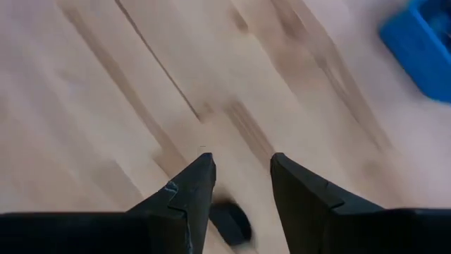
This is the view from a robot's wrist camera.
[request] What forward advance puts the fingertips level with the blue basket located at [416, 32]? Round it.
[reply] 9 centimeters
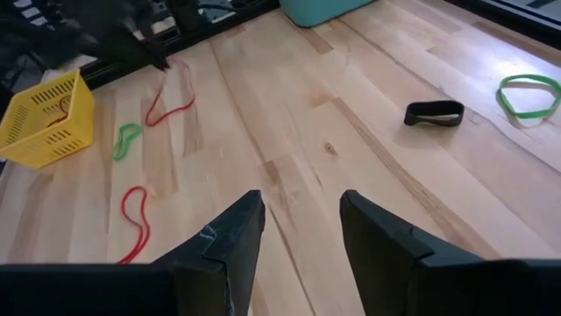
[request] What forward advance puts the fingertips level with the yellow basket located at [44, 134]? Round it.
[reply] 27 centimeters
